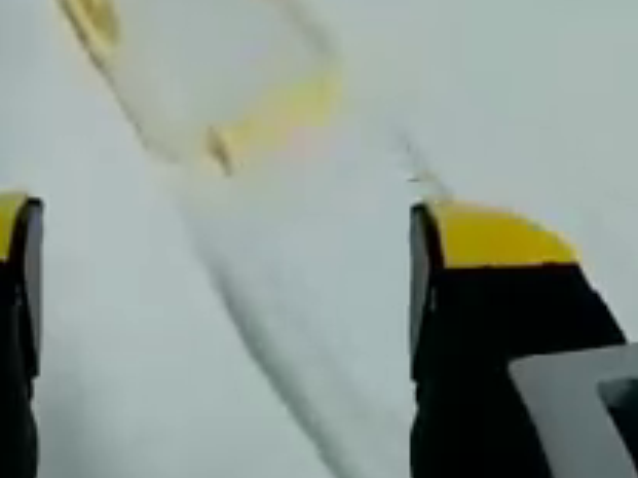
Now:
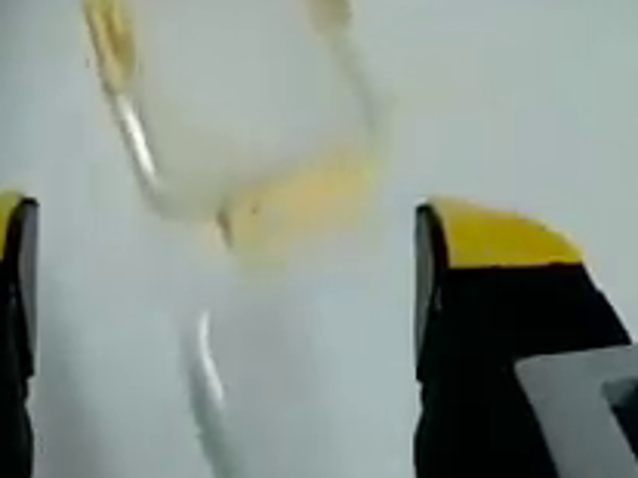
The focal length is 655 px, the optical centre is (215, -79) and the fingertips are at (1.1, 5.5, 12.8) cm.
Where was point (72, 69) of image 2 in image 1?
[58, 50]
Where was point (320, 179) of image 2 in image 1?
[292, 112]
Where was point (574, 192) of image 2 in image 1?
[528, 113]
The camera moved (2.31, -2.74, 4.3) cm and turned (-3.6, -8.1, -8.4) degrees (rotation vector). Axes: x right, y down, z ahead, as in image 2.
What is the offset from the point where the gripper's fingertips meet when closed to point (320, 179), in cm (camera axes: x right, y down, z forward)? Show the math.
Same point in image 1: (292, 112)
Lens distortion: too large to triangulate
Depth by eye ≈ 24.4 cm
Right of the camera ≈ 4.2 cm
Down from the camera ≈ 10.3 cm
From the fingertips = (right, down, depth) - fingertips = (4.2, 10.3, 24.4) - (1.1, 5.5, 12.8) = (3.1, 4.8, 11.6) cm
Between the fingers? no
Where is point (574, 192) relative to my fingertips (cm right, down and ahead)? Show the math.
Same point in image 1: (528, 113)
Lens distortion: too large to triangulate
Depth by eye ≈ 24.5 cm
Right of the camera ≈ 16.2 cm
Down from the camera ≈ 12.2 cm
From the fingertips = (right, down, depth) - fingertips = (16.2, 12.2, 24.5) - (1.1, 5.5, 12.8) = (15.1, 6.7, 11.7) cm
Between the fingers? no
